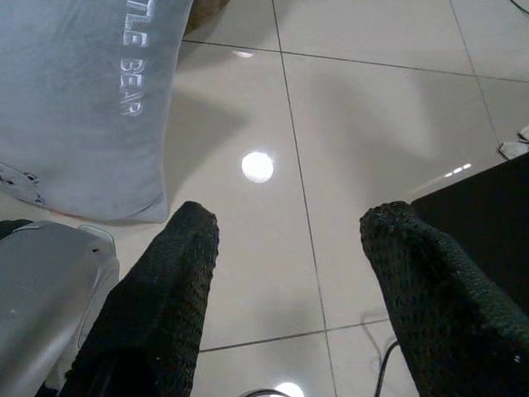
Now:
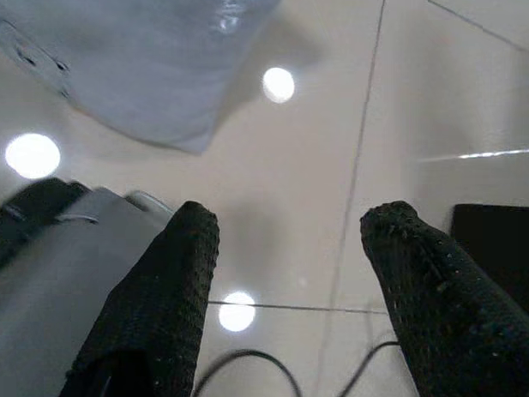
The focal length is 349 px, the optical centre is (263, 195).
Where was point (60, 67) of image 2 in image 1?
[31, 178]
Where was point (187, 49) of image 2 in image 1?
[113, 134]
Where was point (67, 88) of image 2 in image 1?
[40, 193]
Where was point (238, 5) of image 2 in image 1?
[136, 93]
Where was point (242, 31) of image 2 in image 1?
[149, 112]
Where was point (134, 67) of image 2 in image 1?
[81, 159]
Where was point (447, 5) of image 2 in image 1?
[339, 56]
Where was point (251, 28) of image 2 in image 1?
[155, 107]
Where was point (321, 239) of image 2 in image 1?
[295, 267]
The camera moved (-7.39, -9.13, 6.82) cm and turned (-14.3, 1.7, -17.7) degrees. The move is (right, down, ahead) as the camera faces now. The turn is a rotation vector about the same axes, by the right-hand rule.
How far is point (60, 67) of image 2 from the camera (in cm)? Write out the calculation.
In image 1: (31, 178)
Lens distortion: small
Without the rotation = (31, 178) rotated by (14.3, -1.7, 17.7) degrees = (30, 8)
Parallax in y = 8 - 67 = -59 px
Pixels from centre = 8 - 195 = -187 px
Depth = (focal length × move down - pixels from centre × move ahead) / parallax = (349 × (-9.13) - (-187) × 6.82) / (-59) = (-3186.37 - (-1275.34)) / (-59) = -1911.03 / (-59) = 32.4 cm
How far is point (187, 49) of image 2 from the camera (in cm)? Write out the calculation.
In image 1: (113, 134)
Lens distortion: small
Without the rotation = (113, 134) rotated by (14.3, -1.7, 17.7) degrees = (128, -13)
Parallax in y = -13 - 49 = -62 px
Pixels from centre = -13 - 195 = -208 px
Depth = (focal length × move down - pixels from centre × move ahead) / parallax = (349 × (-9.13) - (-208) × 6.82) / (-62) = (-3186.37 - (-1418.56)) / (-62) = -1767.81 / (-62) = 28.5 cm
